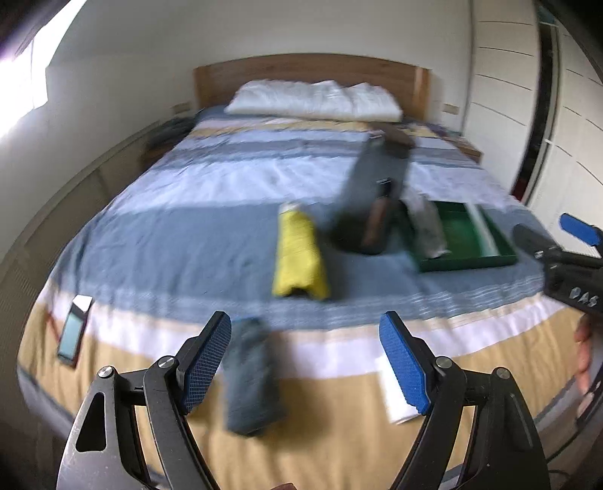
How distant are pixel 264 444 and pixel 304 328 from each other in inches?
6.66

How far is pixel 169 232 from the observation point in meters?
0.47

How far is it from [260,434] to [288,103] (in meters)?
1.39

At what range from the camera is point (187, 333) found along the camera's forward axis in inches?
11.96

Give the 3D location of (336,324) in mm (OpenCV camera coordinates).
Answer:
(49, 95, 319)

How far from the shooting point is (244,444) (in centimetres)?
20.0

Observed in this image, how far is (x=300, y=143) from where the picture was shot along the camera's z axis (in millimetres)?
893

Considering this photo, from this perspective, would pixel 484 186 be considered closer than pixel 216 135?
Yes

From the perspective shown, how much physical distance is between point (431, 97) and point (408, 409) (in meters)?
2.11

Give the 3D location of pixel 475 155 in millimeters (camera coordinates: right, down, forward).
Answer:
(1389, -819, 1350)

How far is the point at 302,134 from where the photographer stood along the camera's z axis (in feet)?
3.31

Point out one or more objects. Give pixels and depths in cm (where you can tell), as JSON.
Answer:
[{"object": "yellow roll", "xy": [298, 256], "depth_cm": 35.0}, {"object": "grey cloth", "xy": [426, 226], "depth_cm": 42.9}, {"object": "brown lid", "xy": [395, 138], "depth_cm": 28.8}, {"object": "grey-blue roll", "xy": [251, 377], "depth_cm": 23.1}, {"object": "phone", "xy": [75, 328]}, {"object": "white folded cloth", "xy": [396, 392]}]

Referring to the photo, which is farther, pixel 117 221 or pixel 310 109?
pixel 310 109

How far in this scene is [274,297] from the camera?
1.158 ft

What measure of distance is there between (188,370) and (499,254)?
24.32 inches

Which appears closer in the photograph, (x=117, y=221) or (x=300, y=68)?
(x=117, y=221)

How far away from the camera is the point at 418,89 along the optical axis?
4.147 ft

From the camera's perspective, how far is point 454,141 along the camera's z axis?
1.38m
